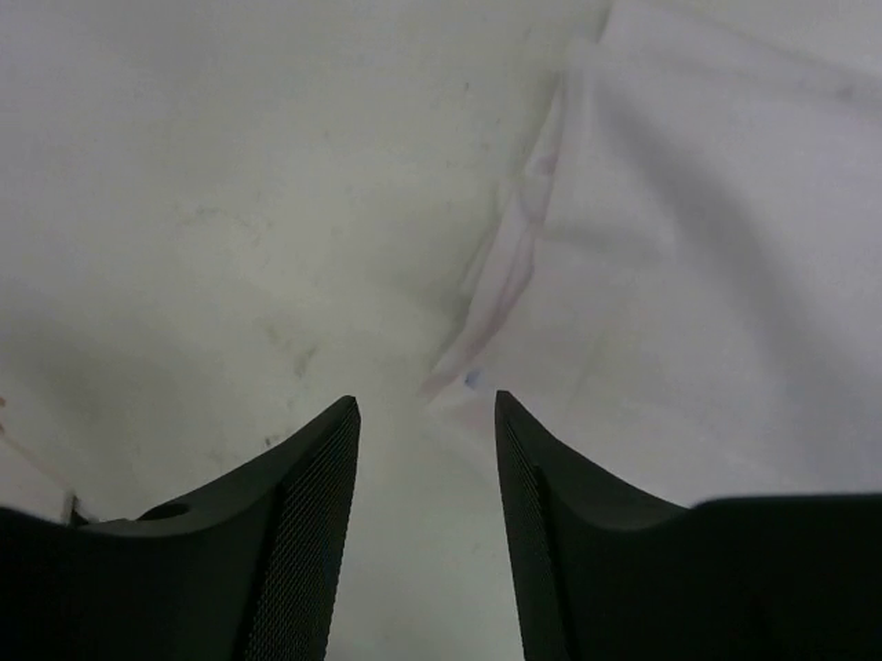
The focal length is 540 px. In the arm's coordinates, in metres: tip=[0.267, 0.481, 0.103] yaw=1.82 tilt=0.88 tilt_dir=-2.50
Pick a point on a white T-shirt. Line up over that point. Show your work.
White T-shirt: pixel (689, 263)
Spot straight below the gripper: (511, 369)
Gap right in the image ≈ 0.065 m
Gap up in the image ≈ 0.039 m
Image right, in the arm's axes = (cos(yaw), sin(yaw)) = (cos(1.82), sin(1.82)) = (-0.247, 0.969)
Image up, in the arm's axes = (-sin(yaw), cos(yaw)) = (-0.969, -0.247)
Move = gap right · image right + gap up · image up = 0.065 · (-0.247, 0.969) + 0.039 · (-0.969, -0.247) = (-0.054, 0.053) m
New position = tip + move = (0.267, 0.481) + (-0.054, 0.053) = (0.213, 0.534) m
Distance to move = √((-0.054)² + 0.053²) = 0.076 m
Lined up to begin with (within 0.02 m)? 0.076 ≥ 0.02, so no
